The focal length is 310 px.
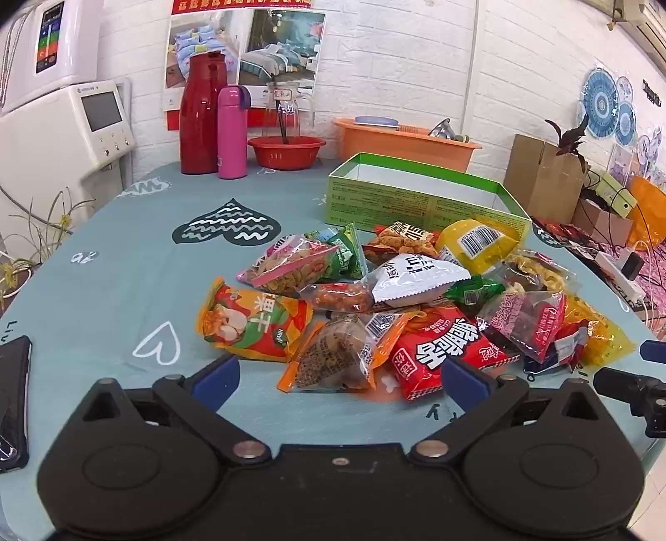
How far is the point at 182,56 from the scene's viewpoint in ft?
1.726

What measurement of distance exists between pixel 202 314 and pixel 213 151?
531mm

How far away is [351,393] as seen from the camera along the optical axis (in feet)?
0.651

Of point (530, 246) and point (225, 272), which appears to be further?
point (530, 246)

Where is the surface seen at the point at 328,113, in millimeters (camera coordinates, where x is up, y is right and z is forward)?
(440, -32, 710)

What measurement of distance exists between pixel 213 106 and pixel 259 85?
14.9cm

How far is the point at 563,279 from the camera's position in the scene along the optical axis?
252 mm

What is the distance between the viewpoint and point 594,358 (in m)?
0.214

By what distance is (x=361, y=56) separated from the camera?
628 mm

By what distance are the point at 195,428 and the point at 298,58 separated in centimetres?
78.7

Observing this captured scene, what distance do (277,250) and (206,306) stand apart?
8.0 cm

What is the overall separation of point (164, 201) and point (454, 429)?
544 mm

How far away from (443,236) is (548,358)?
154mm

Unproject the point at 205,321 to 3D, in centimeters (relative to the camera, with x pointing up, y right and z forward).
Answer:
(-2.5, -9.4, 19.8)

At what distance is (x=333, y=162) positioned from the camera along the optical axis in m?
0.737

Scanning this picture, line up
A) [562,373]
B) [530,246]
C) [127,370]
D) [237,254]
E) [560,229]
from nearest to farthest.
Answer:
1. [127,370]
2. [562,373]
3. [237,254]
4. [530,246]
5. [560,229]

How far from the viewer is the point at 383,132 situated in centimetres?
51.6

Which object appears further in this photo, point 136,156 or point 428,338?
point 136,156

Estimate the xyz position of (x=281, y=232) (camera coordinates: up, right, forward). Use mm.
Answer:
(66, -75, 381)

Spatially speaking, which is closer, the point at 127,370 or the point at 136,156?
the point at 127,370

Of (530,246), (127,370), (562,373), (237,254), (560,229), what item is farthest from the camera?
(560,229)

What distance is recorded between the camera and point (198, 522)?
0.037 m

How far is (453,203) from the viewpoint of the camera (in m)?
0.350
